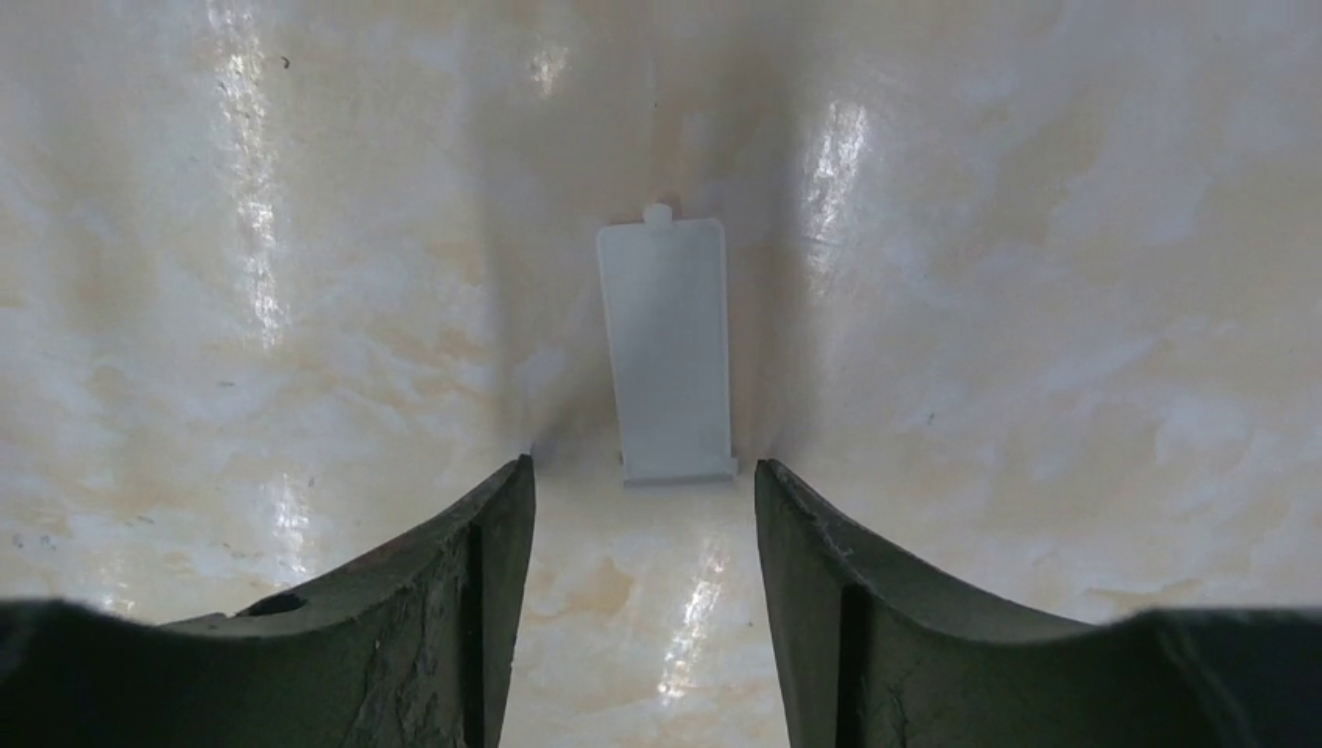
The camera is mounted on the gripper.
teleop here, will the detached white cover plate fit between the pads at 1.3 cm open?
no
